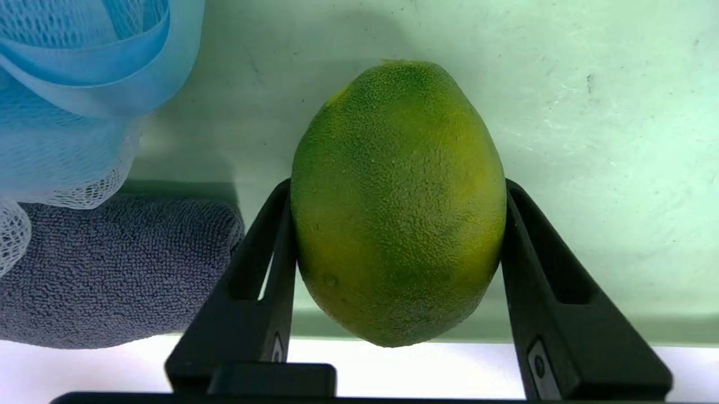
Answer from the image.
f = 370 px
The true width of the green fruit is 57 mm.
The green fruit sits 85 mm from the camera.
